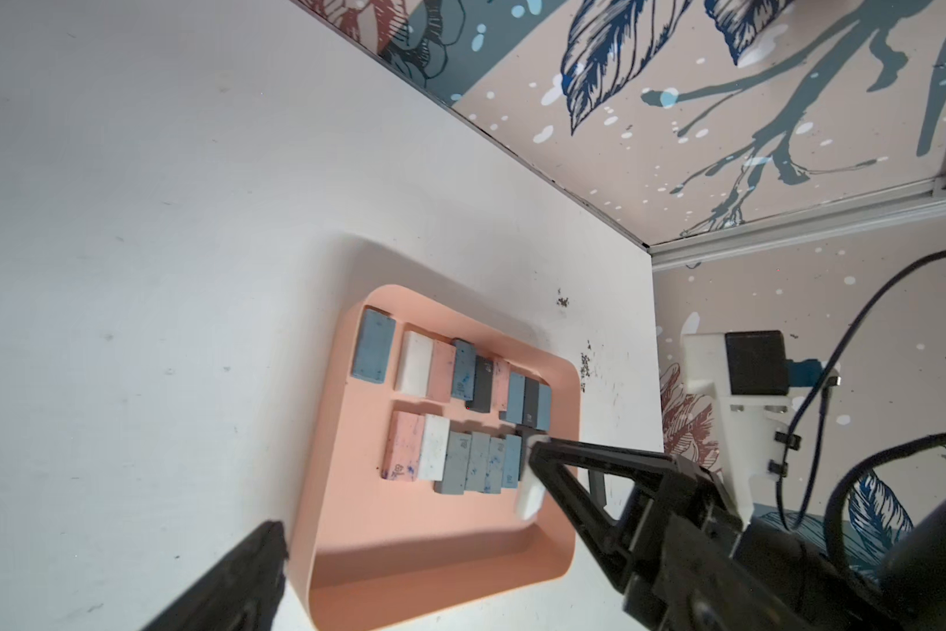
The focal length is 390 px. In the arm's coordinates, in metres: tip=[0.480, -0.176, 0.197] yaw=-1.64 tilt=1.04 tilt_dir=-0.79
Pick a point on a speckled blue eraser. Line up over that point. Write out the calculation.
Speckled blue eraser: at (376, 328)
Where the gripper would land: (228, 471)
Error right in the picture ≈ 0.077 m
Error up in the picture ≈ 0.084 m
Picture right, in the arm's axes = (cos(yaw), sin(yaw)) = (cos(-1.64), sin(-1.64)) = (-0.069, -0.998)
Picture up, in the arm's axes = (-sin(yaw), cos(yaw)) = (0.998, -0.069)
Move = error right × picture right + error up × picture up = 0.077 × (-0.069, -0.998) + 0.084 × (0.998, -0.069) = (0.079, -0.083) m
New position = tip + move = (0.480, -0.176) + (0.079, -0.083) = (0.559, -0.259) m
Distance to move = √(0.079² + (-0.083)²) = 0.115 m
Lined up before the move (within 0.02 m)? 0.115 ≥ 0.02, so no
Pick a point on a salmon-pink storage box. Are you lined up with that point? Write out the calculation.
Salmon-pink storage box: at (399, 552)
Where the gripper would land: (228, 471)
Error right in the picture ≈ 0.117 m
Error up in the picture ≈ -0.062 m
Picture right, in the arm's axes = (cos(yaw), sin(yaw)) = (cos(-1.64), sin(-1.64)) = (-0.069, -0.998)
Picture up, in the arm's axes = (-sin(yaw), cos(yaw)) = (0.998, -0.069)
Move = error right × picture right + error up × picture up = 0.117 × (-0.069, -0.998) + (-0.062) × (0.998, -0.069) = (-0.070, -0.112) m
New position = tip + move = (0.480, -0.176) + (-0.070, -0.112) = (0.410, -0.288) m
Distance to move = √((-0.070)² + (-0.112)²) = 0.132 m
Lined up (within 0.02 m)? 0.132 ≥ 0.02, so no
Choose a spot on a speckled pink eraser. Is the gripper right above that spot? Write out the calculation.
Speckled pink eraser: at (406, 427)
Where the gripper would land: (228, 471)
Error right in the picture ≈ 0.109 m
Error up in the picture ≈ 0.020 m
Picture right, in the arm's axes = (cos(yaw), sin(yaw)) = (cos(-1.64), sin(-1.64)) = (-0.069, -0.998)
Picture up, in the arm's axes = (-sin(yaw), cos(yaw)) = (0.998, -0.069)
Move = error right × picture right + error up × picture up = 0.109 × (-0.069, -0.998) + 0.020 × (0.998, -0.069) = (0.012, -0.110) m
New position = tip + move = (0.480, -0.176) + (0.012, -0.110) = (0.492, -0.286) m
Distance to move = √(0.012² + (-0.110)²) = 0.111 m
Lined up (within 0.02 m)? 0.111 ≥ 0.02, so no
